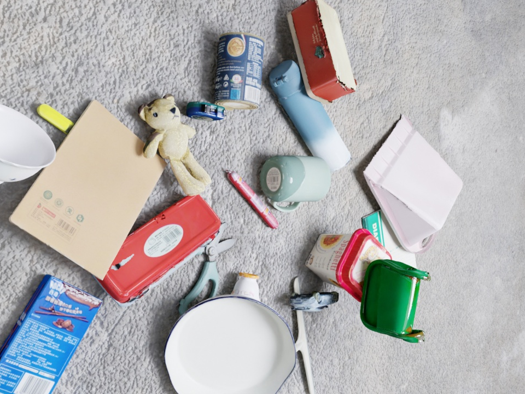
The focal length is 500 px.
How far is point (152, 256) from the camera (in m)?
0.728
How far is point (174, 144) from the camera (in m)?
0.726
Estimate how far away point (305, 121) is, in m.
0.887
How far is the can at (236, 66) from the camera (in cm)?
81.5
